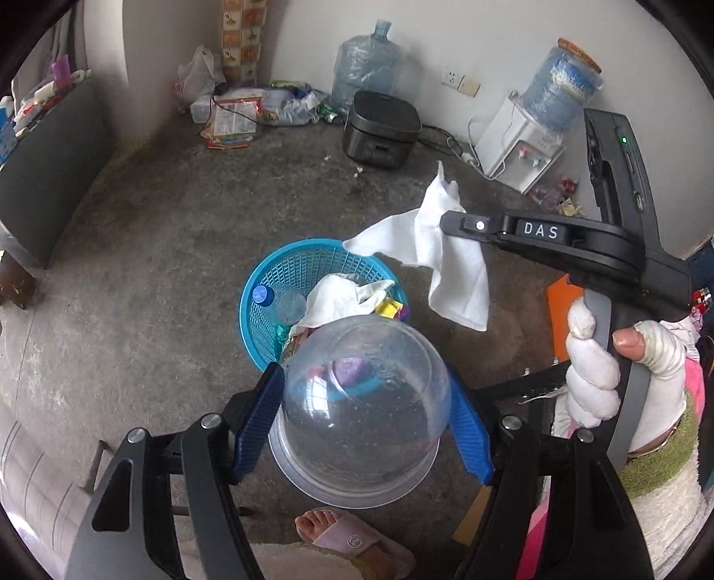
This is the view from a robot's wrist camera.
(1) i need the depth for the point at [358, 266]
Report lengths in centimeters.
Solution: Somewhere near 46.3 cm.
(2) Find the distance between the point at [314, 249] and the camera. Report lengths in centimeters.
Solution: Around 44.3 cm.
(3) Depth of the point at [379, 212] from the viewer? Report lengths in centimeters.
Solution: Looks like 79.3 cm.
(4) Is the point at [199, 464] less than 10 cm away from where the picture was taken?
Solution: Yep.
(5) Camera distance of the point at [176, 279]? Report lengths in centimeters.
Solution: The depth is 56.5 cm.
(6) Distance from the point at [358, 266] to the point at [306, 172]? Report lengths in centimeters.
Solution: The distance is about 50.8 cm.
